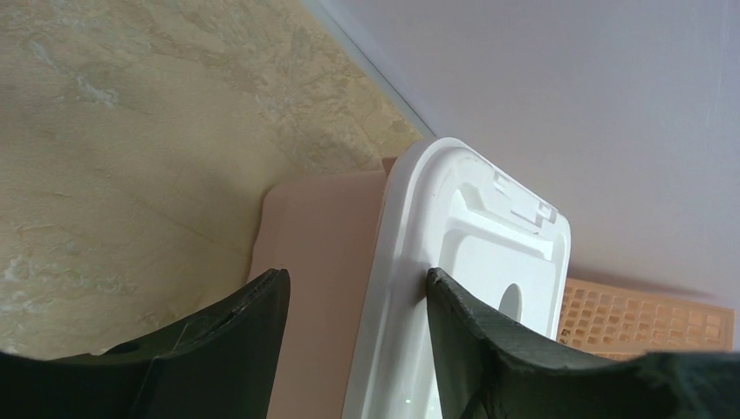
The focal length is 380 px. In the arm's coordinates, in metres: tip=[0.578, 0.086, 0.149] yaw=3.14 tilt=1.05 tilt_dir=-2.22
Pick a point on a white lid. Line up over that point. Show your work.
White lid: pixel (466, 223)
Where the gripper would land: (356, 276)
Offset right in the image ≈ 0.051 m
Offset up in the image ≈ 0.019 m
Image right, in the arm's axes = (cos(yaw), sin(yaw)) = (cos(3.14), sin(3.14)) = (-1.000, 0.002)
Image up, in the arm's axes = (-sin(yaw), cos(yaw)) = (-0.002, -1.000)
Move = offset right * image right + offset up * image up = 0.051 * (-1.000, 0.002) + 0.019 * (-0.002, -1.000) = (-0.051, -0.019) m
New position = tip + move = (0.578, 0.086) + (-0.051, -0.019) = (0.527, 0.067) m
Length of the move = sqrt((-0.051)^2 + (-0.019)^2) = 0.054 m
Already lined up (within 0.02 m)? 0.054 >= 0.02, so no
